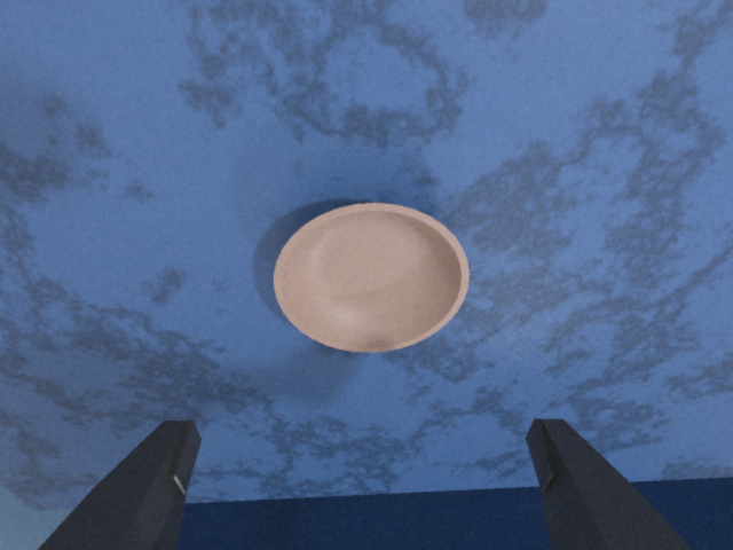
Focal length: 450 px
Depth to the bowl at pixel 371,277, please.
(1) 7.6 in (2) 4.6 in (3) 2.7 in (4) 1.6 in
(1) 7.6 in
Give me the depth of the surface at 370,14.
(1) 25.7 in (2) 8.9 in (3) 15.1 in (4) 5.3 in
(4) 5.3 in
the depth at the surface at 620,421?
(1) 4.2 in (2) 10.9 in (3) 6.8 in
(2) 10.9 in
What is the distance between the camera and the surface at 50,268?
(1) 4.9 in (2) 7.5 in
(2) 7.5 in
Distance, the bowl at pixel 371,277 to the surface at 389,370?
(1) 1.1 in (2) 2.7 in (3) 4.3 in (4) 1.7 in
(2) 2.7 in
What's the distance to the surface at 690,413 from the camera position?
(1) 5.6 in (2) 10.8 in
(2) 10.8 in
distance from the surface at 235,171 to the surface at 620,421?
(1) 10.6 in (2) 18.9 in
(1) 10.6 in
